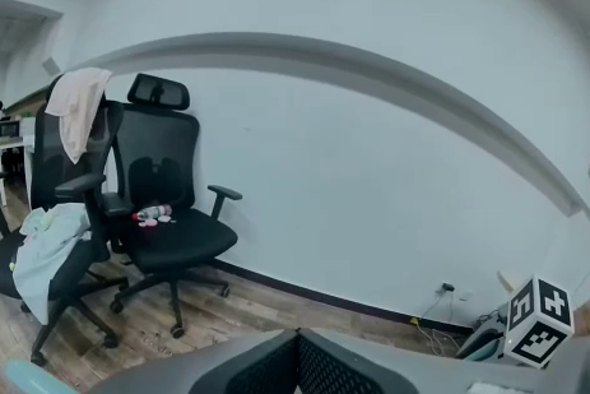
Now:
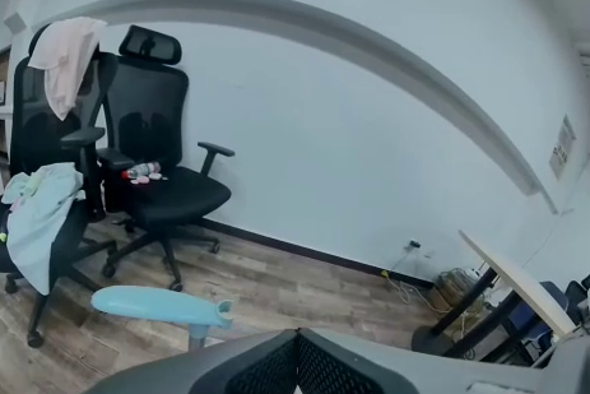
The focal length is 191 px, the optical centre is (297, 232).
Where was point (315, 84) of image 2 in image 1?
[322, 120]
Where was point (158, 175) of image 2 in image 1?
[168, 218]
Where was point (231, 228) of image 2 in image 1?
[245, 271]
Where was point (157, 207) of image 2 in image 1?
[156, 252]
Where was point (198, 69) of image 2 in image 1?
[209, 113]
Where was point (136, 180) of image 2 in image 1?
[144, 223]
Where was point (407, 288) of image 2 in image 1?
[440, 337]
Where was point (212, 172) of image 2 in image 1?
[222, 216]
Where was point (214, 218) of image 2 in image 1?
[227, 260]
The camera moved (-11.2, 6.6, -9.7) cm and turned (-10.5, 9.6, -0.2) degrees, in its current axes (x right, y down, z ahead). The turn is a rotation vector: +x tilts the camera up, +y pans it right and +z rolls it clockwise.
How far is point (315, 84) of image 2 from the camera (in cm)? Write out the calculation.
Same point in image 1: (322, 120)
Lens distortion: too large to triangulate
Depth by eye ≈ 92.3 cm
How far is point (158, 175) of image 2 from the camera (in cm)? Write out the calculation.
Same point in image 1: (168, 218)
Lens distortion: too large to triangulate
Depth by eye ≈ 87.1 cm
